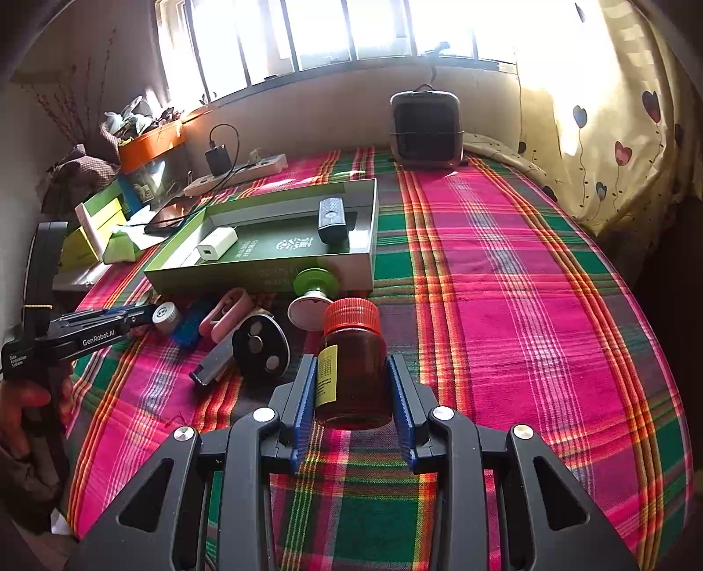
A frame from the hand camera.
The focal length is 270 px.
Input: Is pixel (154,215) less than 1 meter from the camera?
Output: yes
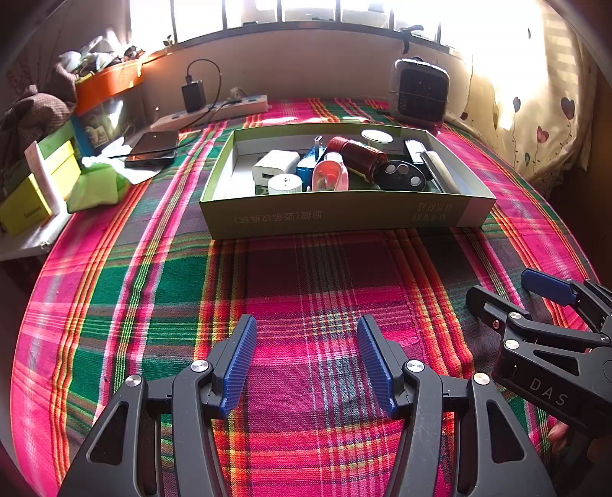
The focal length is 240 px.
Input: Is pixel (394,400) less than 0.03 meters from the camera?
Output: no
